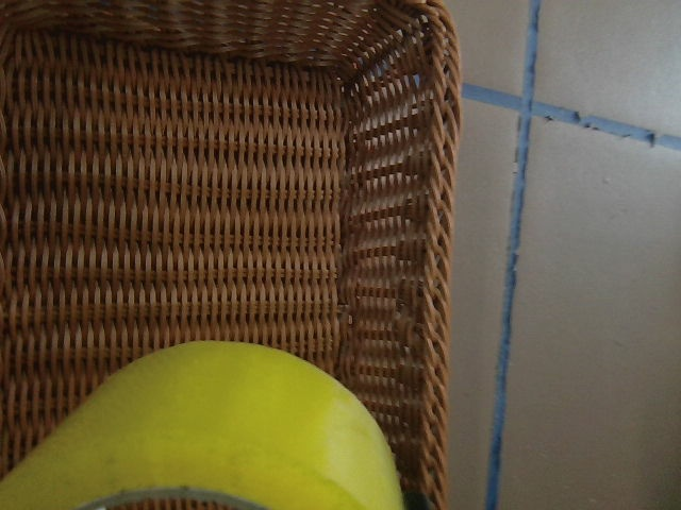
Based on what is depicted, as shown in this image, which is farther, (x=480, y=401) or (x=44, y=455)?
(x=480, y=401)

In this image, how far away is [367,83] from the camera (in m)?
0.28

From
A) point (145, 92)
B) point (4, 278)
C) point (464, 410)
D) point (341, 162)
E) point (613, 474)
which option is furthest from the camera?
point (613, 474)

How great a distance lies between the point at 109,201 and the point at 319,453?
19.7 cm

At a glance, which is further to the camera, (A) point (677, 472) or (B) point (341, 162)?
(A) point (677, 472)

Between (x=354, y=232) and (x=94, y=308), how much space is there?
145 millimetres

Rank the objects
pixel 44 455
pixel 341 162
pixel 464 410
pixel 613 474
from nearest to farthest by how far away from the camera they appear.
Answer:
pixel 44 455 < pixel 341 162 < pixel 464 410 < pixel 613 474

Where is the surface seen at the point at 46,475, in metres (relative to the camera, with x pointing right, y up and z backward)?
(-0.060, -0.044, -0.100)

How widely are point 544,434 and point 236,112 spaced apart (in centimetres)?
30.9

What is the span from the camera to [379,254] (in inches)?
10.84

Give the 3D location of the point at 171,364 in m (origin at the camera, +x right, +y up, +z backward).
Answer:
(-0.044, -0.028, -0.129)

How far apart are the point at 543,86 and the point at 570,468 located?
0.932ft

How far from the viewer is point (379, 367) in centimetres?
27.8

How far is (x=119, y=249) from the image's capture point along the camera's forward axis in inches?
10.06

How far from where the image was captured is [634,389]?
0.39m

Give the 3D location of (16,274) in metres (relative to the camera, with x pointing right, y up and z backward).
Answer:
(-0.158, -0.008, -0.240)

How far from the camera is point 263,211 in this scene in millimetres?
280

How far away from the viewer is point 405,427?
0.873ft

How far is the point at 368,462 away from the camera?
123 millimetres

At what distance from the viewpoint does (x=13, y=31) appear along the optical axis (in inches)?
9.06

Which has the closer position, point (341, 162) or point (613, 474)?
point (341, 162)

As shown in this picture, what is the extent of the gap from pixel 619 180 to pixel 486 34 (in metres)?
0.15

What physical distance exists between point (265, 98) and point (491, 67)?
0.16 meters
